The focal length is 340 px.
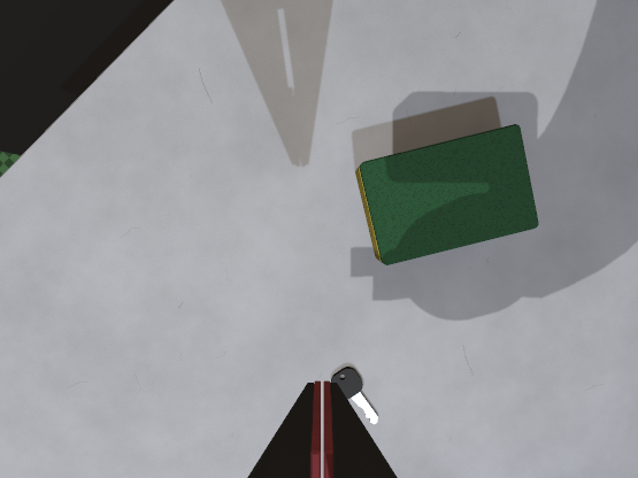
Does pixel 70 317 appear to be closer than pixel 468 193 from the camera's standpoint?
No

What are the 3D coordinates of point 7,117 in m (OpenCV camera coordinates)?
(-0.503, -0.196, 0.563)

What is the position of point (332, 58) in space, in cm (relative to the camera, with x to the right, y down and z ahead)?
(0.9, -11.7, 22.1)

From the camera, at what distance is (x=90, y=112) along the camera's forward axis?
223 mm

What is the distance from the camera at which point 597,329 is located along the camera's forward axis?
23.3 cm

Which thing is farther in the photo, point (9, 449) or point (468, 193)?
point (9, 449)

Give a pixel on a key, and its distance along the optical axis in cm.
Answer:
[354,390], 23.1 cm

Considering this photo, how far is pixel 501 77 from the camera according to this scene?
22.2cm

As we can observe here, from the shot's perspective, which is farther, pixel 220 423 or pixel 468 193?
pixel 220 423

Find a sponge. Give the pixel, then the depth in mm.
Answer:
(447, 194), 199 mm

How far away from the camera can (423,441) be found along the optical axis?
0.237 metres

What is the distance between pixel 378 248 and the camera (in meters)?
0.203

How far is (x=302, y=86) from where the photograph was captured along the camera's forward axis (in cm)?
22.2

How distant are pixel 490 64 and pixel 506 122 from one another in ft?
0.127

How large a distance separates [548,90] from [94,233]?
12.43 inches

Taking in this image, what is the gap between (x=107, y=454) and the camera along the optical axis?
0.777 ft

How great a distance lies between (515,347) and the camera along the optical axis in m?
0.233

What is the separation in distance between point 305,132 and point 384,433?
21.6 cm

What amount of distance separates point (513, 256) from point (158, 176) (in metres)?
0.245
